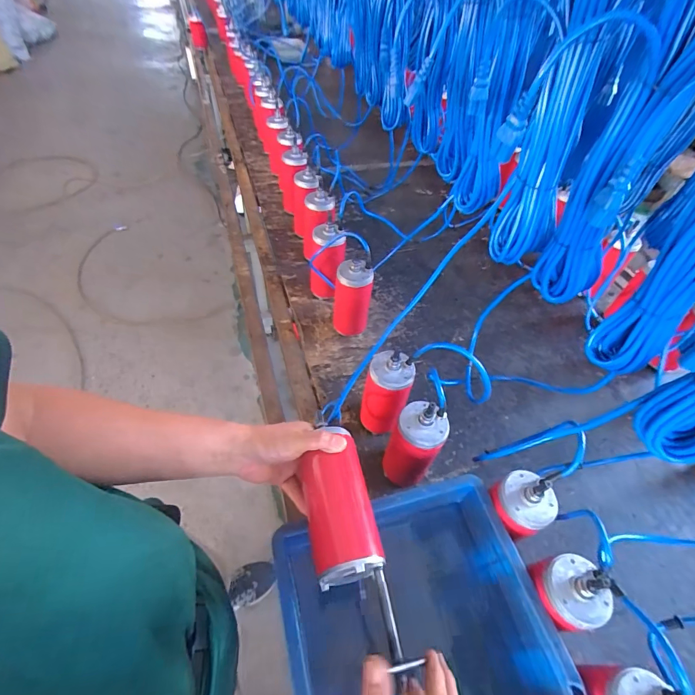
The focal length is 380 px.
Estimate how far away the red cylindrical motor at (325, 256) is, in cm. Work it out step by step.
Edge pixels: (330, 223), (324, 300)
True size ≈ 18.2 cm
Size in the image = sqrt((330 - 324)^2 + (300 - 223)^2) = 77 px
Depth = focal length * true size / size in the image = 380 * 18.2 / 77 = 89.8 cm
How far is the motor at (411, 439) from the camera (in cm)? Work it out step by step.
Edge pixels: (435, 403), (393, 484)
True size ≈ 14.9 cm
Size in the image = sqrt((435 - 393)^2 + (484 - 403)^2) = 91 px
Depth = focal length * true size / size in the image = 380 * 14.9 / 91 = 62.2 cm
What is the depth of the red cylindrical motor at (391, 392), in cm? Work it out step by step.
Edge pixels: (398, 351), (373, 434)
True size ≈ 15.3 cm
Size in the image = sqrt((398 - 373)^2 + (434 - 351)^2) = 87 px
Depth = focal length * true size / size in the image = 380 * 15.3 / 87 = 66.8 cm
